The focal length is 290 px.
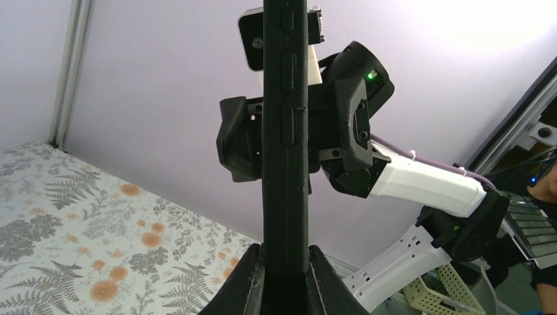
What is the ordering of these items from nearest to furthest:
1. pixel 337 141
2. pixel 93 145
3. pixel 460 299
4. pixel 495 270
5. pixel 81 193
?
1. pixel 337 141
2. pixel 81 193
3. pixel 93 145
4. pixel 460 299
5. pixel 495 270

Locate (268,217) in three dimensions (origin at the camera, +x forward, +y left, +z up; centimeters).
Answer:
(7.5, 0.3, -1.6)

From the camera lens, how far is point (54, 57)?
2.159ft

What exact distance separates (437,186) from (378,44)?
15.34 inches

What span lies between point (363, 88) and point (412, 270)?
0.38 meters

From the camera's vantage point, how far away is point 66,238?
1.755 ft

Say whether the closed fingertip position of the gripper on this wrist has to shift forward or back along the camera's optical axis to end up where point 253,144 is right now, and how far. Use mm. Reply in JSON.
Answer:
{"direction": "forward", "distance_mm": 129}

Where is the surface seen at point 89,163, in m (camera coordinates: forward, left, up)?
(0.737, 0.497, -0.018)

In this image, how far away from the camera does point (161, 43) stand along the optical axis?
678mm

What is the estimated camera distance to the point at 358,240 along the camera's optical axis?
0.84 m

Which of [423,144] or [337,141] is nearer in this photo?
[337,141]

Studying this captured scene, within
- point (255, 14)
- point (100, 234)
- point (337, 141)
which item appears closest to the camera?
point (255, 14)

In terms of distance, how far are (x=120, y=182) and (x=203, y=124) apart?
0.859ft

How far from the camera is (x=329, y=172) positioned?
31.0 cm

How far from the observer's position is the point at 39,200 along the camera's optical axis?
581 mm

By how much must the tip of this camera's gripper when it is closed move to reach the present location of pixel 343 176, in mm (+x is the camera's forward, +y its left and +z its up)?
(216, -68, 13)

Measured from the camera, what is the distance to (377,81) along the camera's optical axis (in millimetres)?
284

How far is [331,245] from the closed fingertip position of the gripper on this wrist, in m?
0.81

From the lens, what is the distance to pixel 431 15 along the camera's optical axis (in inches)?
23.89

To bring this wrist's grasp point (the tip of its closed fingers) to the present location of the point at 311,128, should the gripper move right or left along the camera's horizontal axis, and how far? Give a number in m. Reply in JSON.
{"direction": "right", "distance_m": 0.023}

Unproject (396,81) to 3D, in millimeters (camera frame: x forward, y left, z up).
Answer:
(659, -272, 176)

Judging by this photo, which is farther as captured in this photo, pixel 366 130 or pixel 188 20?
pixel 188 20

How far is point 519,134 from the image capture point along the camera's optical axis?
0.67 meters

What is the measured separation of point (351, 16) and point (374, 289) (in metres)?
0.55

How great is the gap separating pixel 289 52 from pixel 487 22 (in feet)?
2.43

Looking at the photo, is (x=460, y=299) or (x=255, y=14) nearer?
(x=255, y=14)

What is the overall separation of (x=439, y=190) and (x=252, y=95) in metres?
0.48
